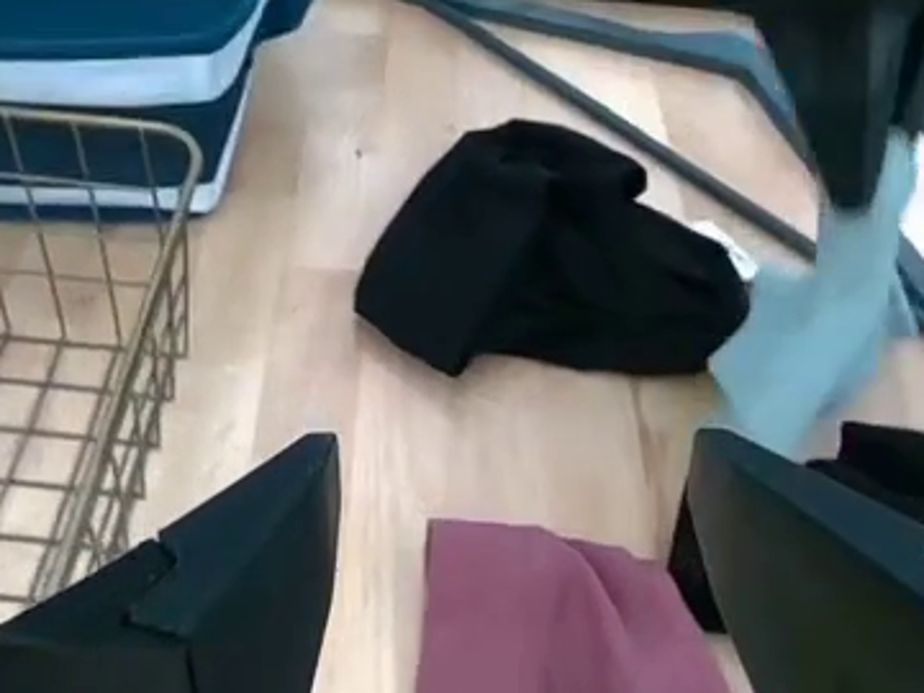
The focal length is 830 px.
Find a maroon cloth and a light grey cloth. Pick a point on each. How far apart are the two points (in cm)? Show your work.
Maroon cloth: pixel (571, 678), depth ≈ 32.6 cm
Light grey cloth: pixel (794, 365), depth ≈ 34.8 cm
Offset in the image plane ≈ 15.6 cm
Depth offset = 34.8 − 32.6 = 2.2 cm
Straight-line distance = √(offset in the image plane² + depth offset²) = √(15.6² + 2.2²) = 15.8 cm
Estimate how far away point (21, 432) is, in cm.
38.6
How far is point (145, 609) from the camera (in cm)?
6.2
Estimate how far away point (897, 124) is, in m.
0.251
